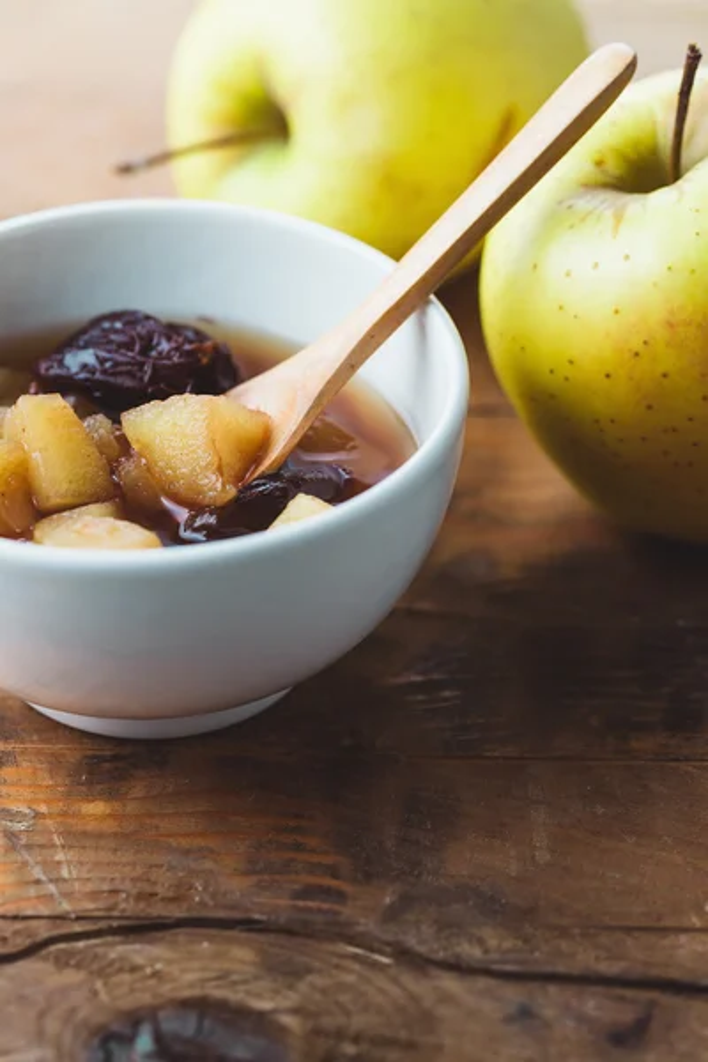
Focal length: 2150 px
I'm trying to figure out if the bowl foot at pixel (160, 724) or the apple stem at pixel (192, 149) is closer to the camera. Which? Tell me briefly.
The bowl foot is closer to the camera.

What distance is the wooden spoon at pixel (432, 257) from the camera at? Tell me briefly.
That's 40.8 cm.

From the camera, how far is the dark prune at pixel (135, 361)? Tell me briefly.
42.6 cm from the camera.

what depth is the apple chunk at pixel (197, 445) at
Tell me briefly.
Estimated at 40.0 cm.

Point (105, 485) is less than 20 cm from camera, true? Answer yes or no.
no

The dark prune at pixel (135, 361) is how far from the apple chunk at pixel (197, 445)? Tell me briefly.
My estimate is 3.5 cm.

How far off is the wooden spoon at pixel (432, 257) from the apple stem at pixel (192, 149)? Tell me briefly.
Close to 13.5 cm.

